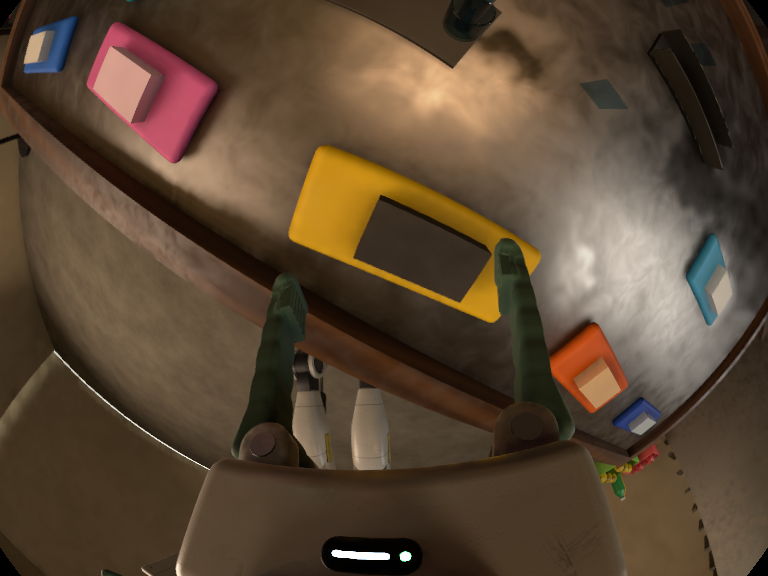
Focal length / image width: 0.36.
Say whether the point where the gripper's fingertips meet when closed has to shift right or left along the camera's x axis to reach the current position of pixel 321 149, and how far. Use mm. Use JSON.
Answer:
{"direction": "left", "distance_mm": 66}

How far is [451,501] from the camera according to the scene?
0.137 feet

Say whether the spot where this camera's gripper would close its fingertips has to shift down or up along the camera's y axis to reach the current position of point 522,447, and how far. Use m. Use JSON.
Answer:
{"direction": "down", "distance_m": 0.047}

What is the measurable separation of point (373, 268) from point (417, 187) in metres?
0.096

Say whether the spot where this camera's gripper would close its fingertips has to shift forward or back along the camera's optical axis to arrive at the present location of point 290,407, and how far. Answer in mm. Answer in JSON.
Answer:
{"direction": "back", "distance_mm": 71}

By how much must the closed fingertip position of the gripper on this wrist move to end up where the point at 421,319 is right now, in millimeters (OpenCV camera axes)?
(40, 48, 176)

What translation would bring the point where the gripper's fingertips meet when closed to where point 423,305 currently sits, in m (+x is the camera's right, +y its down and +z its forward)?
(0.041, 0.029, 0.165)

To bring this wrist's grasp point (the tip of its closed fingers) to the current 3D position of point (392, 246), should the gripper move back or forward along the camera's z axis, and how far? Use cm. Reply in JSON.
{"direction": "forward", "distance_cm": 7.8}

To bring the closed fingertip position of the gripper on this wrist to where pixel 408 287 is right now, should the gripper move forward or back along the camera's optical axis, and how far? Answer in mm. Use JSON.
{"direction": "forward", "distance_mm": 130}

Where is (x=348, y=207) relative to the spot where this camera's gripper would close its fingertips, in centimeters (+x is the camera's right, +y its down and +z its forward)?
(-4.2, -7.0, 8.5)

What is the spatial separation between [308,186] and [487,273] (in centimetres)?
20.7

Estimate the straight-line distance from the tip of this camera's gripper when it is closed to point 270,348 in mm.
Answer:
91

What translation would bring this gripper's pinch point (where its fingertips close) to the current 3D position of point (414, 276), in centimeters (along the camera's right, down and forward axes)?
(2.2, -0.4, 9.3)

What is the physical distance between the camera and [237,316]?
1.417 metres

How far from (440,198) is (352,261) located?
0.364 feet

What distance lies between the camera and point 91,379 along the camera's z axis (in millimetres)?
2256

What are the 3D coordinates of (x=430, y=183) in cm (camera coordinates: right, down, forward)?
(4.7, -10.6, 26.7)

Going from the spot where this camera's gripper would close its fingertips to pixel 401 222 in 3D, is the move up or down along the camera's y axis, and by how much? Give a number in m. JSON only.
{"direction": "up", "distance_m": 0.051}

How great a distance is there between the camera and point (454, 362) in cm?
39.0

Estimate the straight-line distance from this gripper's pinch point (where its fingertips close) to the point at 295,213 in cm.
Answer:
15.1
